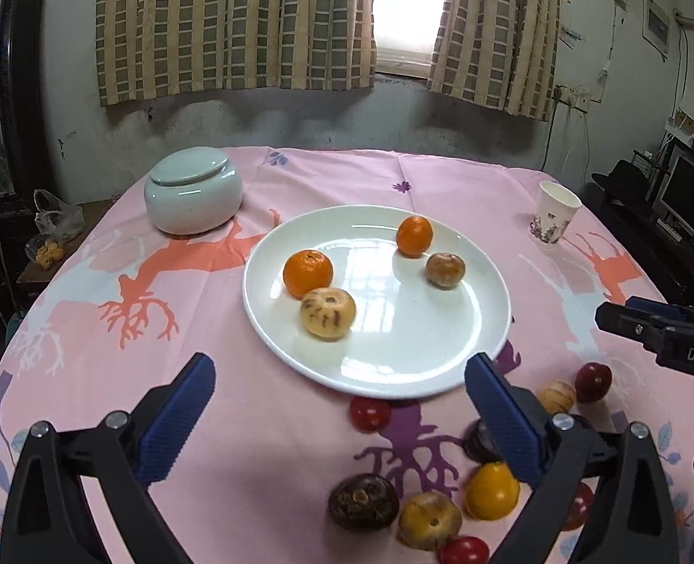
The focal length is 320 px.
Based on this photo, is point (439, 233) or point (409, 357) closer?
point (409, 357)

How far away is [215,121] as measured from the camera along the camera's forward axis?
87.6 cm

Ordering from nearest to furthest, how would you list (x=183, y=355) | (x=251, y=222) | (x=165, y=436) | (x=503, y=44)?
(x=165, y=436) < (x=183, y=355) < (x=251, y=222) < (x=503, y=44)

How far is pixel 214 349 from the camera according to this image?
0.25 m

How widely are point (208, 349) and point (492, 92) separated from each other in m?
0.96

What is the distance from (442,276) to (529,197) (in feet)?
1.15

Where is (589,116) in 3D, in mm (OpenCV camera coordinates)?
(1035, -674, 890)

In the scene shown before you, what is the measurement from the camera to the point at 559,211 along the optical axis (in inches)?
13.97

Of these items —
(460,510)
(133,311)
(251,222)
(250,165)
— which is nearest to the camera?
(460,510)

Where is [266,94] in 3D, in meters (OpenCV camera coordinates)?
(-0.252, -0.593, 0.846)

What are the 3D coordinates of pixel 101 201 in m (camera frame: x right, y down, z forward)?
(-0.997, -0.313, 0.956)

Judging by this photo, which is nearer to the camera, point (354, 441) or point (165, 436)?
point (165, 436)

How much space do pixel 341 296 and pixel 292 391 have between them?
8.7 centimetres

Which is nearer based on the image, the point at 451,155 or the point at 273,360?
the point at 273,360

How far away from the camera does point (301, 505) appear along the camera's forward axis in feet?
0.55

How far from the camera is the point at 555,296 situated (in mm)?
330

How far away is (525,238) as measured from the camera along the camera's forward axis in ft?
1.36

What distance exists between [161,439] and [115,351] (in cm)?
22.5

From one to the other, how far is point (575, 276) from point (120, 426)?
48.3 cm

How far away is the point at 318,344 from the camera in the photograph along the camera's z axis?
0.26 metres

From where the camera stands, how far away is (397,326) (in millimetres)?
283

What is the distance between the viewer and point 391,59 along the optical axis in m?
0.81

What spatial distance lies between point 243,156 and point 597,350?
61.9cm
